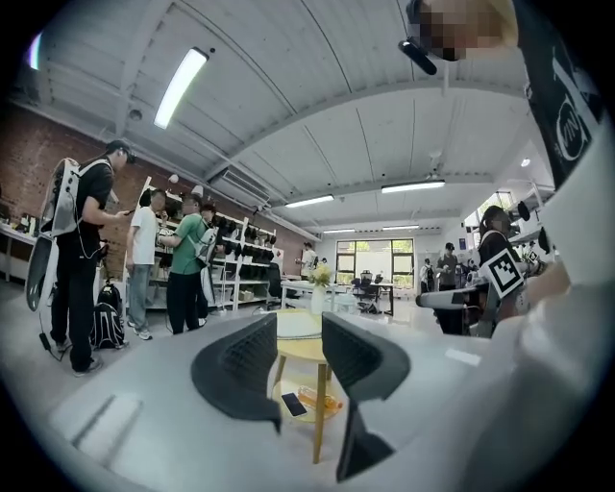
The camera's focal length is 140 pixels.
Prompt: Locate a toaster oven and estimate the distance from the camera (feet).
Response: Not in view.

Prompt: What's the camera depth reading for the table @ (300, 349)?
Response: 1.4 feet.

